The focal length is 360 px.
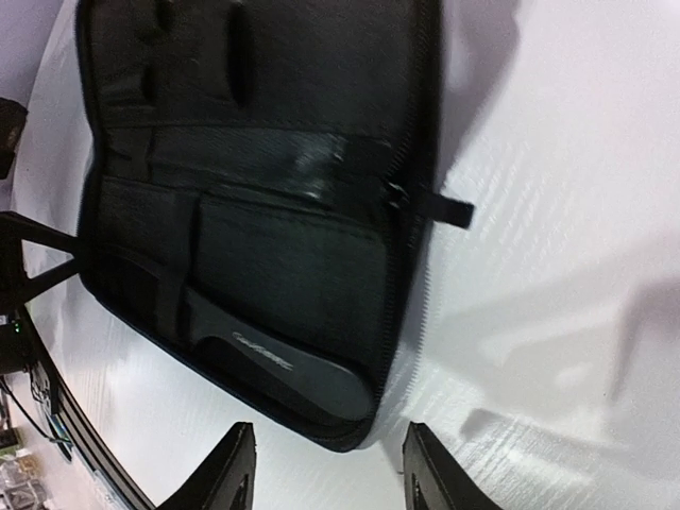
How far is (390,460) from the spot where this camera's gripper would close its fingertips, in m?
0.053

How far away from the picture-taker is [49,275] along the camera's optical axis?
0.191 metres

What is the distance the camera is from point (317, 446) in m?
0.146

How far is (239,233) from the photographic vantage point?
14.6cm

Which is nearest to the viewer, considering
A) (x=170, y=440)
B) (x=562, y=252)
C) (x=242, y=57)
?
(x=562, y=252)

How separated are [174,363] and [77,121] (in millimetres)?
225

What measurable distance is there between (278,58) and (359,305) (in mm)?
91

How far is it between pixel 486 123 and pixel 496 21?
0.131ft

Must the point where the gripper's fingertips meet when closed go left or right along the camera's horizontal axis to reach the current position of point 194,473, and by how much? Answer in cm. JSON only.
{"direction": "left", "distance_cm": 2.9}

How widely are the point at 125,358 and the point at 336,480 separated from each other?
0.540 ft

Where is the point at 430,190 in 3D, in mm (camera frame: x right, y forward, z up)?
(32, 114, 21)

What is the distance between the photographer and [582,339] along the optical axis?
3.76 inches

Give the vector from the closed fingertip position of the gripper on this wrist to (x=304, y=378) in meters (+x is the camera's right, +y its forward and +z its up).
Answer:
(-0.010, 0.040, 0.005)

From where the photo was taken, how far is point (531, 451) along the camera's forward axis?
0.103 m

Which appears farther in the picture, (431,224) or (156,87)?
(156,87)

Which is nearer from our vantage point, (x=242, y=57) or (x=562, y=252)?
(x=562, y=252)

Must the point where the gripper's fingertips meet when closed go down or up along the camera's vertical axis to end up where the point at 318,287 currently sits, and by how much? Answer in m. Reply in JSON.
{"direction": "up", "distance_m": 0.041}

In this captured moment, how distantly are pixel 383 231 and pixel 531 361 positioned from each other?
67 millimetres

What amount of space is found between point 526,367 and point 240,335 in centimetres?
11.1

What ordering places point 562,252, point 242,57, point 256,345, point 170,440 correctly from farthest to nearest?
1. point 170,440
2. point 256,345
3. point 242,57
4. point 562,252

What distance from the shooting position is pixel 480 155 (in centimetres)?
10.9

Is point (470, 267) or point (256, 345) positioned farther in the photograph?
point (256, 345)

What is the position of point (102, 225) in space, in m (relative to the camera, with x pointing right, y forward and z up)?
(-0.148, 0.204, 0.019)

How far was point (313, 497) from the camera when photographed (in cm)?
14.9

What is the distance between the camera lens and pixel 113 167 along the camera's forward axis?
0.197 metres

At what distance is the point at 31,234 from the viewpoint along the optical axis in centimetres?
17.8

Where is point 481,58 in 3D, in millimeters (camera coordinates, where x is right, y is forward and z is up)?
(52, 105, 67)
